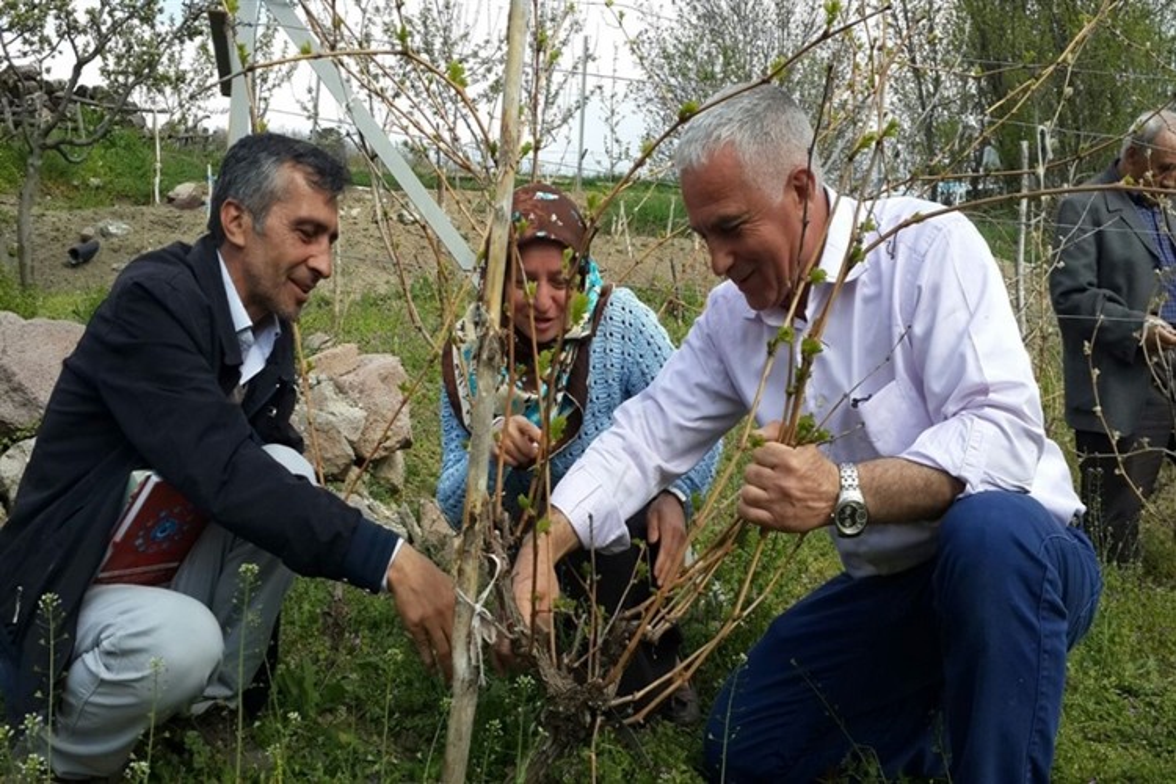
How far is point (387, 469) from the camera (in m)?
5.88
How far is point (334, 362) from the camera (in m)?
6.70
